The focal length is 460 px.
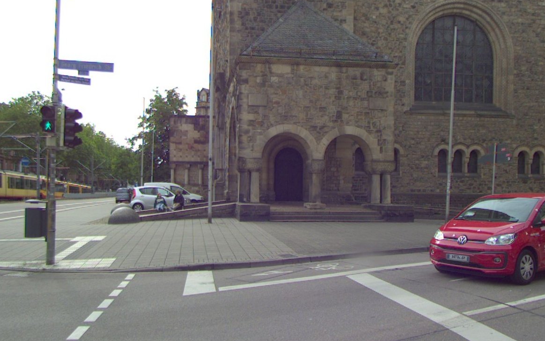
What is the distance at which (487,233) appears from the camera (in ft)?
25.7

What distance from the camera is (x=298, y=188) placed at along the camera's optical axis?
2684cm

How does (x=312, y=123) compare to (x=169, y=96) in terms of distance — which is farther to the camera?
(x=169, y=96)

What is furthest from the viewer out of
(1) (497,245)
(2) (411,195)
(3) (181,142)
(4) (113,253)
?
(3) (181,142)

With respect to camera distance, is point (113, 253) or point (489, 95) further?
point (489, 95)

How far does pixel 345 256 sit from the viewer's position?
1050cm

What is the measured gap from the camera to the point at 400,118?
2883 centimetres

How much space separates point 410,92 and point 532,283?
23342 millimetres

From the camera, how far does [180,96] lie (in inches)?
2361

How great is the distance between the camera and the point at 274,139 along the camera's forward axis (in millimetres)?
26039

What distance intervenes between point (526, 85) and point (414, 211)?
15.0 meters

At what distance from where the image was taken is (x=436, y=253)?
841cm

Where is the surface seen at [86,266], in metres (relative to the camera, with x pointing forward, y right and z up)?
(8.97, -3.74, -1.85)

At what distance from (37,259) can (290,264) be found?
17.9 feet

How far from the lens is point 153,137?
48969 mm

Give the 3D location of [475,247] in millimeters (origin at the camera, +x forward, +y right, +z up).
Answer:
(7816, 3347, -1227)

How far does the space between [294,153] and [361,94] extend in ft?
22.5

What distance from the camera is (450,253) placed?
316 inches

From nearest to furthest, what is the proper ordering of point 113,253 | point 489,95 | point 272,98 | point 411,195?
point 113,253, point 272,98, point 411,195, point 489,95

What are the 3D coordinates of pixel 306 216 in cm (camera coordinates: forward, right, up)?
(1881, 137, -181)

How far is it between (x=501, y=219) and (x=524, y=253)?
2.06 feet

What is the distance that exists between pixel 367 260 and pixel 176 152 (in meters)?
26.7

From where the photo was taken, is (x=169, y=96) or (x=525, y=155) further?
(x=169, y=96)
